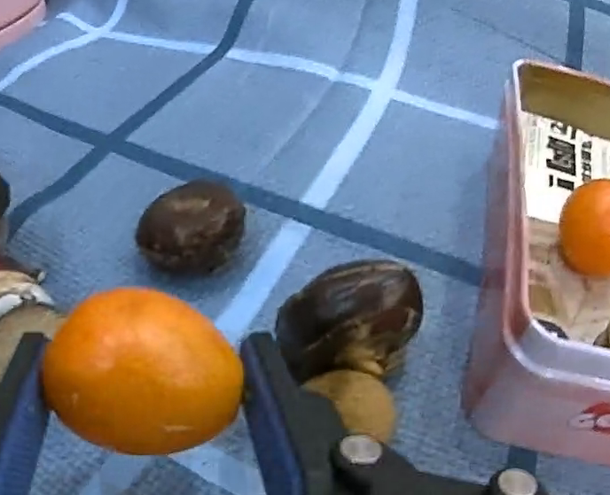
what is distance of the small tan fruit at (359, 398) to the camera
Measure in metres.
0.135 metres
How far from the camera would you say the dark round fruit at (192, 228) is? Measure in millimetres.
177 millimetres
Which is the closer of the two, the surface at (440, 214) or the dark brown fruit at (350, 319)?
the dark brown fruit at (350, 319)
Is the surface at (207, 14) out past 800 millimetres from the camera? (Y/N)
N
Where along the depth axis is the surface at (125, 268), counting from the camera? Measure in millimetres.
191 millimetres
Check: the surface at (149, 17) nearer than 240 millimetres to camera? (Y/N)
N
